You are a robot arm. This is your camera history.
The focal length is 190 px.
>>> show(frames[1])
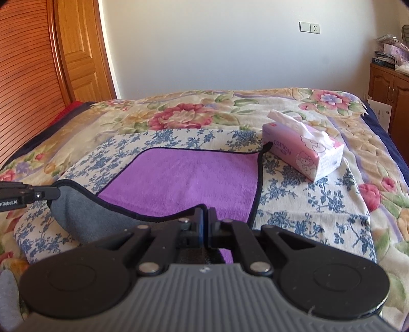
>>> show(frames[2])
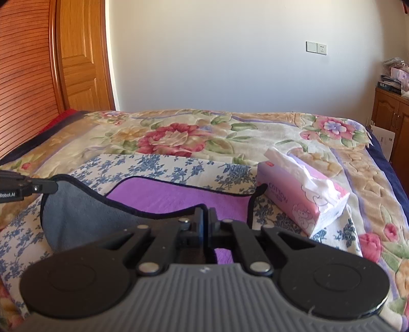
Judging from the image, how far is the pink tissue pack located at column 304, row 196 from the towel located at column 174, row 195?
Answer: distance from the pink tissue pack located at column 304, row 196 to the towel located at column 174, row 195 is roughly 215 millimeters
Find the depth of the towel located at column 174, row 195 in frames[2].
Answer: From where the picture was taken, the towel located at column 174, row 195 in frames[2] is about 331 millimeters away.
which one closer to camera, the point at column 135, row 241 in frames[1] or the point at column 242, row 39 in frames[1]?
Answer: Of the point at column 135, row 241 in frames[1] and the point at column 242, row 39 in frames[1], the one in front from the camera's view is the point at column 135, row 241 in frames[1].
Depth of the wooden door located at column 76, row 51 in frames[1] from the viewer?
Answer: From where the picture was taken, the wooden door located at column 76, row 51 in frames[1] is about 1129 millimeters away.
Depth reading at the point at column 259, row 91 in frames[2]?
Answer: The distance from the camera to the point at column 259, row 91 in frames[2] comes out to 1327 millimeters.
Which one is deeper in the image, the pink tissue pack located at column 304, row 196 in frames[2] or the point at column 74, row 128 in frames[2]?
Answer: Ranking the point at column 74, row 128 in frames[2] and the pink tissue pack located at column 304, row 196 in frames[2] by depth, the farther comes out as the point at column 74, row 128 in frames[2].
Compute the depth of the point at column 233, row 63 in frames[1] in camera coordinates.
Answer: The point at column 233, row 63 in frames[1] has a depth from the camera of 1330 millimeters.
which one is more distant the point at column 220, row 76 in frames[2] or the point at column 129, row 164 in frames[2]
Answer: As for the point at column 220, row 76 in frames[2] and the point at column 129, row 164 in frames[2], the farther away is the point at column 220, row 76 in frames[2].
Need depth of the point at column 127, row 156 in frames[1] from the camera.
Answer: The distance from the camera to the point at column 127, row 156 in frames[1] is 426 millimeters.
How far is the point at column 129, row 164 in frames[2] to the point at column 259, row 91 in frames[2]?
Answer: Measured point to point, the point at column 129, row 164 in frames[2] and the point at column 259, row 91 in frames[2] are 1211 millimeters apart.
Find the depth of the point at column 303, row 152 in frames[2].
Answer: Relative to the camera, the point at column 303, row 152 in frames[2] sits at a depth of 478 millimeters.
